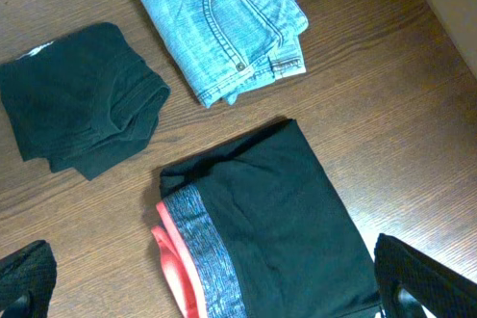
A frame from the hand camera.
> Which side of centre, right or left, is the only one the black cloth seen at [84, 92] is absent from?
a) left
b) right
b) right
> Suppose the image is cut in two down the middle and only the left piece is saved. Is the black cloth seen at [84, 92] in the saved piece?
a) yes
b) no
a) yes
